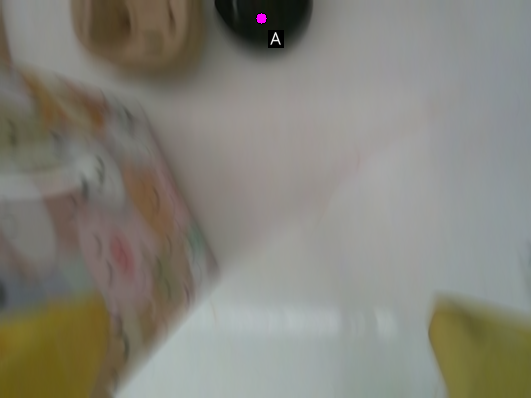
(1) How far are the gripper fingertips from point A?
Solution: I'd put it at 293 millimeters.
